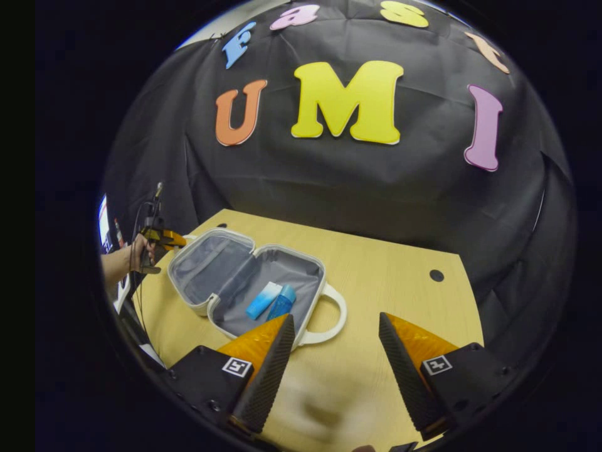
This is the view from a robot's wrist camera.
The distance between the lens and point column 434, row 255 is 24.4 inches.
Of point column 296, row 361 and point column 391, row 227, the lower depth value goes to point column 296, row 361.
Given point column 442, row 316 and point column 273, row 199, the farther one from the lens is point column 273, row 199.
Of point column 364, row 191 and point column 315, row 369, the one with the larger depth is point column 364, row 191.
The distance of point column 434, row 255 from point column 315, row 369 is about 23.3 inches.
Measured point to point, point column 391, row 227 and point column 364, row 191 are 7.4 inches apart.
A straight line from point column 442, row 316 to point column 273, row 199 would be 28.8 inches long.
